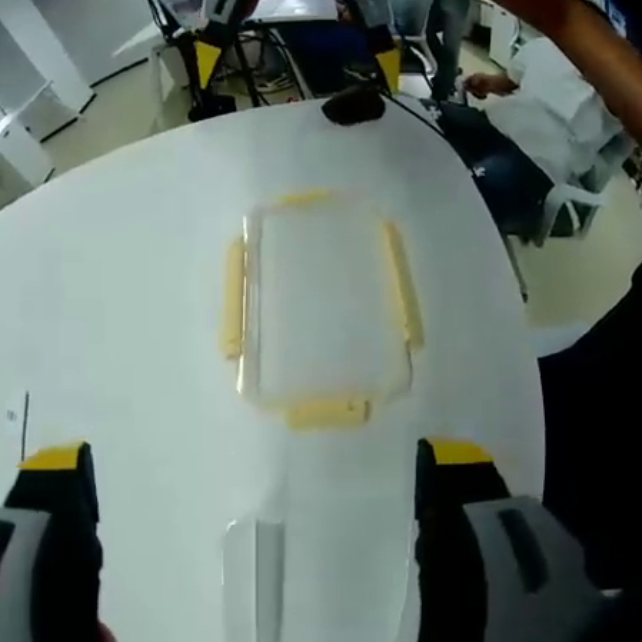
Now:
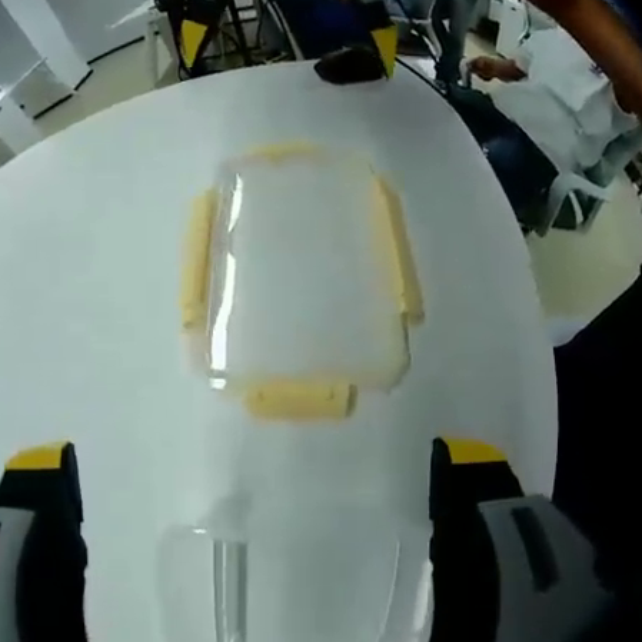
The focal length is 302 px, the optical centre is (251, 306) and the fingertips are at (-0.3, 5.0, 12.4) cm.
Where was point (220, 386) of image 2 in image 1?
[255, 402]
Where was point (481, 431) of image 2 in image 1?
[471, 434]
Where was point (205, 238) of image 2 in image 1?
[240, 280]
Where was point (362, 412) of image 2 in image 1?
[377, 421]
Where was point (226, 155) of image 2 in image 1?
[252, 202]
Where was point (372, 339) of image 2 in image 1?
[382, 362]
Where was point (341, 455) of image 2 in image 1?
[360, 457]
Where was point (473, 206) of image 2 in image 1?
[468, 242]
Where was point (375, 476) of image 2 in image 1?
[390, 477]
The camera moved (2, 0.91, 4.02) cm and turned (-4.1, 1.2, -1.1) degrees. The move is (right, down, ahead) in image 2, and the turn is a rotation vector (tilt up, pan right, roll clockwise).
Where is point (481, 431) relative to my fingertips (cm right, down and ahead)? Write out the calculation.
In image 1: (471, 434)
Lens distortion: too large to triangulate
Estimated depth ≈ 14.4 cm
Right of the camera ≈ 15.2 cm
Down from the camera ≈ 8.3 cm
From the fingertips = (right, down, depth) - fingertips = (15.2, 8.3, 14.4) - (-0.3, 5.0, 12.4) = (15.5, 3.3, 2.0) cm
Between the fingers? no
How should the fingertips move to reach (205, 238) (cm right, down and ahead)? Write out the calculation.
In image 1: (240, 280)
Lens distortion: small
Without the rotation = (240, 280) rotated by (4.1, -1.2, 1.1) degrees = (234, 258)
Shift in x = 234 - 205 = 29 px
Pixels from centre = 234 - 251 = -17 px
Depth = (focal length * move right - pixels from centre * move ahead) / shift = (302 * 2 - (-17) * 4.02) / 29 = (604 - (-68.34)) / 29 = 672.34 / 29 = 23.2 cm
Right of the camera ≈ -3.7 cm
Down from the camera ≈ -5.4 cm
From the fingertips = (right, down, depth) - fingertips = (-3.7, -5.4, 23.2) - (-0.3, 5.0, 12.4) = (-3.4, -10.4, 10.8) cm
Between the fingers? no
